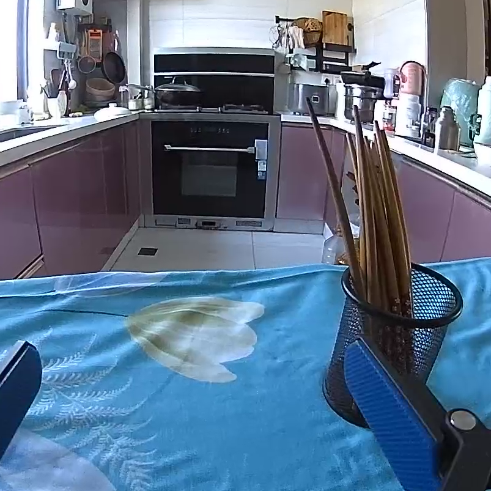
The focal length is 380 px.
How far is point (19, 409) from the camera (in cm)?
9.0
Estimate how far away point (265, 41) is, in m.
2.578
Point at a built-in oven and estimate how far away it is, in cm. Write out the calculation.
Pixel: (213, 167)
Endpoints: (145, 169), (278, 173)
Span in the image = sqrt((278 - 145)**2 + (173 - 169)**2) = 133 px
Actual span ~ 87.5 cm
Depth = focal length * actual span / span in the image = 380 * 87.5 / 133 = 250.0 cm
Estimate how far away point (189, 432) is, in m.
0.234
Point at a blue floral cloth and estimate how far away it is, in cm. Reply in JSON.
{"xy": [179, 471], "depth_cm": 20.3}
